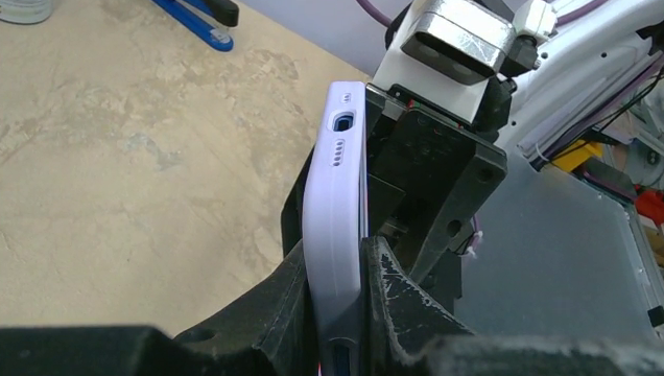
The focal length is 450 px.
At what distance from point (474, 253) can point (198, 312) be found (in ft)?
1.218

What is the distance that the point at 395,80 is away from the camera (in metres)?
0.231

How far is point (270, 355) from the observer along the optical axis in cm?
6.2

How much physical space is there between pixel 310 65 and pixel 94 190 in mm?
380

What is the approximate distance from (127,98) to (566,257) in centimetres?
67.2

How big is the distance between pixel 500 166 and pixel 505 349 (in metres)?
0.206

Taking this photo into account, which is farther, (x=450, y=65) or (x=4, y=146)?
(x=4, y=146)

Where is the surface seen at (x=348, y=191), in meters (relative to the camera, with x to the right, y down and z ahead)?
(0.004, 0.001, 0.097)

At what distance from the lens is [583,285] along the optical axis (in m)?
0.682

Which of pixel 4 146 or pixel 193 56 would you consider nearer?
pixel 4 146

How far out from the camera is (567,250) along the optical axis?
71.9 cm

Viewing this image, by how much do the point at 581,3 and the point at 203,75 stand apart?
1.433ft

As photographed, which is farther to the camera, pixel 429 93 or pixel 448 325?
pixel 429 93

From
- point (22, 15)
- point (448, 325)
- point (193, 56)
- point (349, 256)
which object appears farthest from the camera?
point (193, 56)

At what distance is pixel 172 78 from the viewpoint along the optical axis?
0.554 meters

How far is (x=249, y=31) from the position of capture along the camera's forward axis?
678 mm

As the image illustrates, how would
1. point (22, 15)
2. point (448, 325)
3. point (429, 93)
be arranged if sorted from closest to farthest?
point (448, 325)
point (429, 93)
point (22, 15)

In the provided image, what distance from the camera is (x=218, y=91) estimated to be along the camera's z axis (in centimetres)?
57.7

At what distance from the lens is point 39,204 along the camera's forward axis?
0.402m

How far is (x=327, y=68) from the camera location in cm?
71.8

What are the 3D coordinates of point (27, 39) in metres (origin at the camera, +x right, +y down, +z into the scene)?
(-0.321, -0.158, 0.493)

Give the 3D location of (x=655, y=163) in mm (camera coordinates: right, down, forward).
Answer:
(1024, -77, 1330)

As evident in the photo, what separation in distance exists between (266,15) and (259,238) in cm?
44.0
